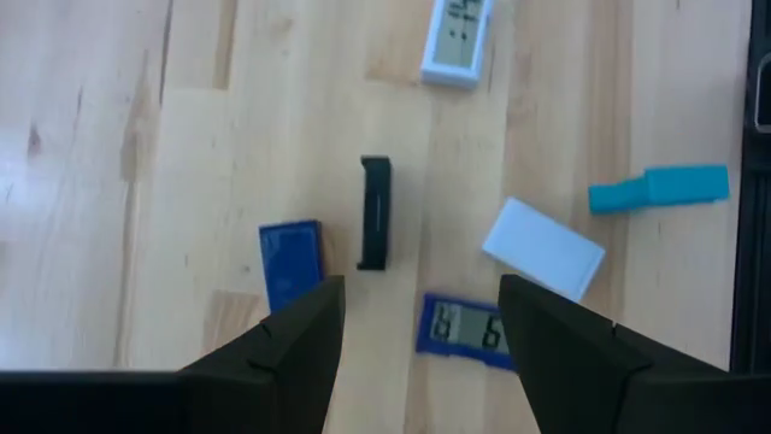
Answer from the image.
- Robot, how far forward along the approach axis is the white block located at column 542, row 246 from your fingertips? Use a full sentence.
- Looking down the gripper's axis, the fingertips are behind the white block located at column 542, row 246 by 10.0 cm.
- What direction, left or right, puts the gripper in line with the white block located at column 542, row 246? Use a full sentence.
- For alignment with the white block located at column 542, row 246, the direction of travel is right.
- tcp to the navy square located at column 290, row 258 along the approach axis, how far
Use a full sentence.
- Ignoring sideways offset, the navy square located at column 290, row 258 is ahead of the fingertips along the gripper's pointing direction by 10.0 cm.
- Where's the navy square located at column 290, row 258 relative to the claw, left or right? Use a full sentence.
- Measured against the claw, the navy square located at column 290, row 258 lies left.
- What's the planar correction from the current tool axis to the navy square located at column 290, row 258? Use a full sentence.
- To line the gripper up with the navy square located at column 290, row 258 in its own frame, it should move 6.5 cm left and 3.8 cm down.
